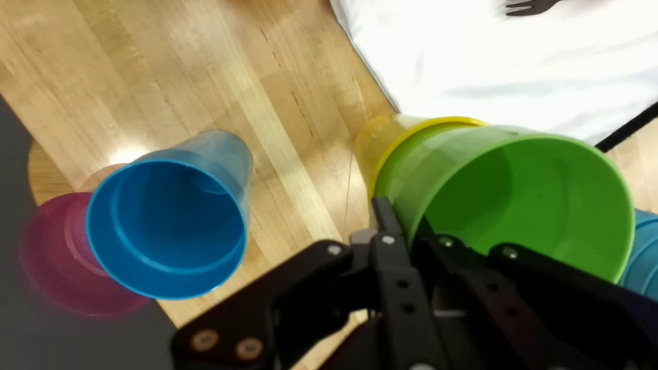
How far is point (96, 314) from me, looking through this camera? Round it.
about 34 cm
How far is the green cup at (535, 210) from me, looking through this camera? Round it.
about 20 cm
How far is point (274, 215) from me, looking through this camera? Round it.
about 38 cm
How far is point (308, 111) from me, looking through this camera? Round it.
about 35 cm
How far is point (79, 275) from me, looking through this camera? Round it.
about 36 cm
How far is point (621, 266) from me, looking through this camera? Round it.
about 16 cm
